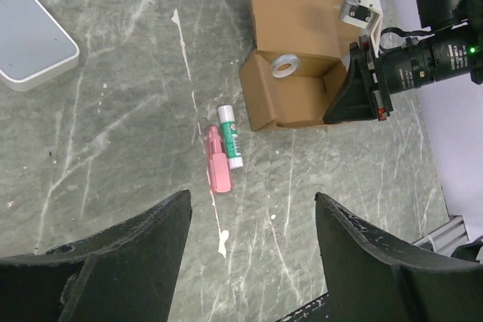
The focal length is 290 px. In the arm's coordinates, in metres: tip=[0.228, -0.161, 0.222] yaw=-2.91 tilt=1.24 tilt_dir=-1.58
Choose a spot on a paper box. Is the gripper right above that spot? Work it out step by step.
Paper box: at (299, 28)
Where the gripper would land: (147, 220)
Error right in the picture ≈ 0.168 m
Error up in the picture ≈ 0.287 m
Picture right, in the arm's axes = (cos(yaw), sin(yaw)) = (cos(-2.91), sin(-2.91)) = (-0.973, -0.230)
Picture up, in the arm's axes = (-sin(yaw), cos(yaw)) = (0.230, -0.973)
Move = error right × picture right + error up × picture up = 0.168 × (-0.973, -0.230) + 0.287 × (0.230, -0.973) = (-0.097, -0.318) m
Goal = tip + move = (0.228, -0.161) + (-0.097, -0.318) = (0.131, -0.479) m
Distance to move = √((-0.097)² + (-0.318)²) = 0.332 m
Lined up (within 0.02 m)? 0.332 ≥ 0.02, so no
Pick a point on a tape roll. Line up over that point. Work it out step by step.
Tape roll: at (289, 58)
Where the gripper would land: (147, 220)
Error right in the picture ≈ 0.154 m
Error up in the picture ≈ 0.232 m
Picture right, in the arm's axes = (cos(yaw), sin(yaw)) = (cos(-2.91), sin(-2.91)) = (-0.973, -0.230)
Picture up, in the arm's axes = (-sin(yaw), cos(yaw)) = (0.230, -0.973)
Move = error right × picture right + error up × picture up = 0.154 × (-0.973, -0.230) + 0.232 × (0.230, -0.973) = (-0.096, -0.261) m
Goal = tip + move = (0.228, -0.161) + (-0.096, -0.261) = (0.132, -0.422) m
Distance to move = √((-0.096)² + (-0.261)²) = 0.278 m
Lined up before moving (within 0.02 m)? 0.278 ≥ 0.02, so no
